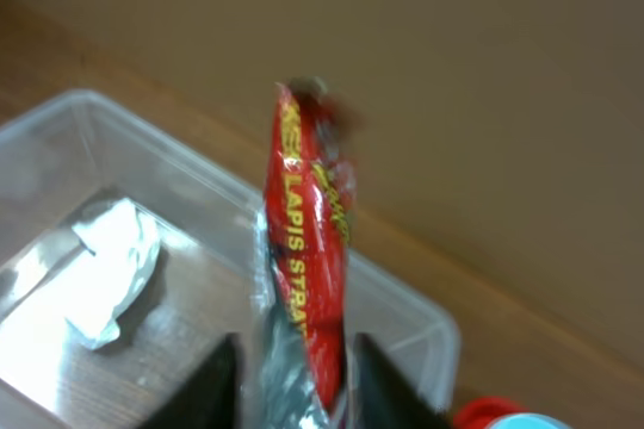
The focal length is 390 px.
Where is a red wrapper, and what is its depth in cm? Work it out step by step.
Position in the image: (307, 196)
Opposite edges: (270, 246), (346, 249)
Apparent span = sqrt((346 - 270)^2 + (249 - 246)^2) = 76 px
True span: about 1.7 cm
Distance = focal length * true span / apparent span = 390 * 1.7 / 76 = 8.7 cm
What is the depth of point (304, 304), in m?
0.084
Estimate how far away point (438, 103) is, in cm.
29.1
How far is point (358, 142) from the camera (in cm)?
35.3
